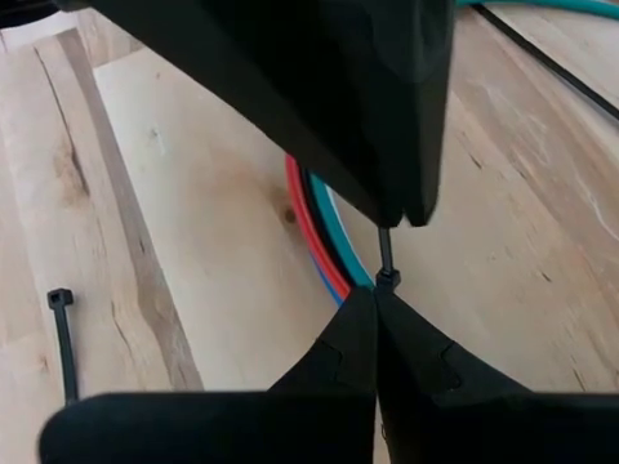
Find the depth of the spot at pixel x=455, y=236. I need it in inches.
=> Along the camera's viewing axis, the spot at pixel x=455, y=236 is 5.7 in out.
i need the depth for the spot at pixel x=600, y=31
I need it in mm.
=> The spot at pixel x=600, y=31 has a depth from the camera of 172 mm.
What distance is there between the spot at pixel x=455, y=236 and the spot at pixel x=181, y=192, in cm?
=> From the spot at pixel x=455, y=236 to the spot at pixel x=181, y=192 it is 10.6 cm.
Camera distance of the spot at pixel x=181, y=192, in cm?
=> The z-distance from the camera to the spot at pixel x=181, y=192 is 16.7 cm.
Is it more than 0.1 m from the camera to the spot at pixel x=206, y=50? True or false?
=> False
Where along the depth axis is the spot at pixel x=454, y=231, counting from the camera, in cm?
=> Looking through the camera, the spot at pixel x=454, y=231 is about 14.7 cm away.
